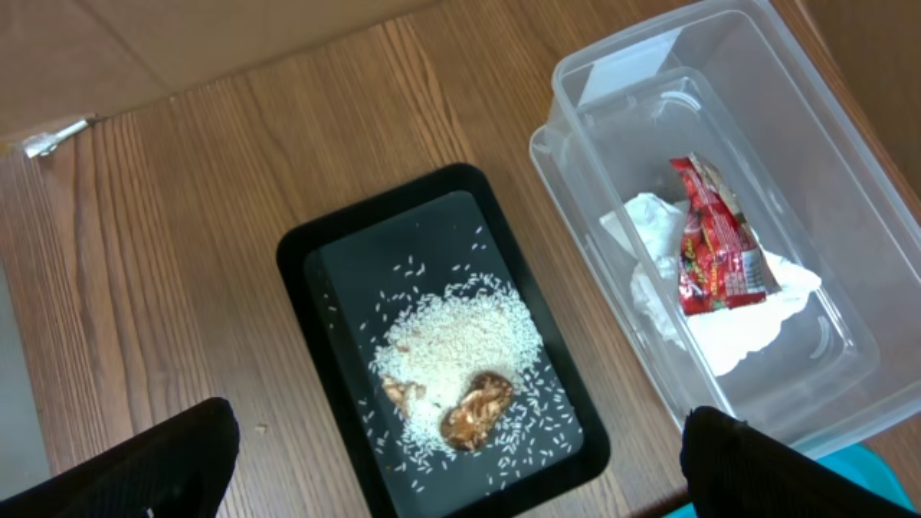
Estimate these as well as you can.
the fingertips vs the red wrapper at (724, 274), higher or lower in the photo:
Lower
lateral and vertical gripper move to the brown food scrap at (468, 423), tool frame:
Right by 0.005 meters, then down by 0.214 meters
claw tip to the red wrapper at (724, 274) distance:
0.334 meters
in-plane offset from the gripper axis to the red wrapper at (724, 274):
Right by 0.203 meters, then down by 0.095 meters
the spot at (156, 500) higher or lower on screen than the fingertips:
Lower
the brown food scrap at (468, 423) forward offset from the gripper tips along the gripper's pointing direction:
0.212 meters
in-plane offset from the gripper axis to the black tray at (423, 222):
Left by 0.035 meters, then down by 0.082 meters
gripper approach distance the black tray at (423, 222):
0.324 meters
